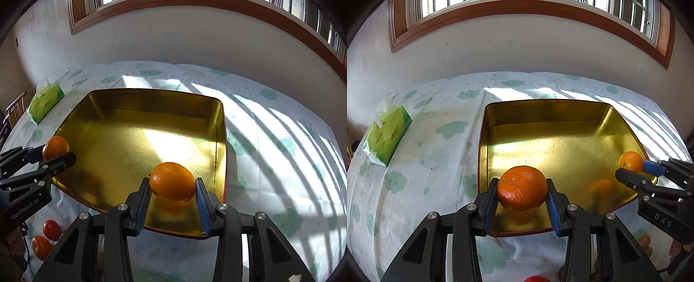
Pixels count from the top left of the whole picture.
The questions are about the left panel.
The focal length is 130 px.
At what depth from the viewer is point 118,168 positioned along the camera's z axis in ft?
0.557

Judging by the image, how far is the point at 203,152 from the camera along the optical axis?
0.185m

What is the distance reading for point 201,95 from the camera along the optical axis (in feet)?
0.592

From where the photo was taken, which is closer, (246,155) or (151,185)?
(151,185)

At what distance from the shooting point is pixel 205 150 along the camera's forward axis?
0.615 ft

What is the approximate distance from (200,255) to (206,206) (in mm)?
86

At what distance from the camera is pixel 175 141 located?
196mm

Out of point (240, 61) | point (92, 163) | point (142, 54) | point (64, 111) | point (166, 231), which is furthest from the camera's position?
point (142, 54)

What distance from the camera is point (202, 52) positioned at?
1.335ft

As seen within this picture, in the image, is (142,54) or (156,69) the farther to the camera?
(142,54)

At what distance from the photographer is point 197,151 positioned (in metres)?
0.186

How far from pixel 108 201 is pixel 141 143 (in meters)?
0.095

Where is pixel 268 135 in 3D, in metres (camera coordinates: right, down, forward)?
(0.180, -0.024, 0.205)

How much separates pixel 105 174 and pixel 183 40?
0.513 meters

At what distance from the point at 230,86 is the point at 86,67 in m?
0.592

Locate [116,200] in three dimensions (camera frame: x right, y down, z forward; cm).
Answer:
(-7.0, 6.6, 14.5)

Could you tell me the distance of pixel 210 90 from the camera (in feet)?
0.909
